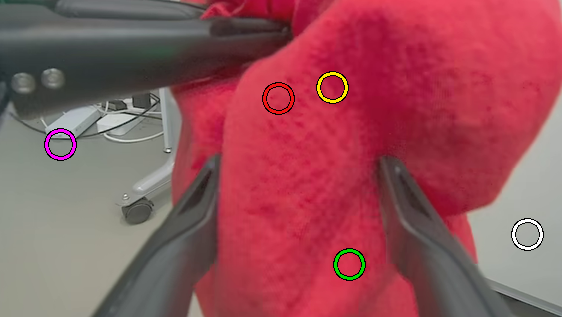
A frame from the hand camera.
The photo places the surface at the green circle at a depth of 0.099 m.
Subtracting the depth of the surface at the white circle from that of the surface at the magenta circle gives 0.573 m.
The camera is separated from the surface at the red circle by 0.087 m.
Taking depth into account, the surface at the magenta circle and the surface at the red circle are 1.249 m apart.
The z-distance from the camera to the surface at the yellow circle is 0.088 m.
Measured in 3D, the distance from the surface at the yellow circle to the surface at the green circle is 0.048 m.
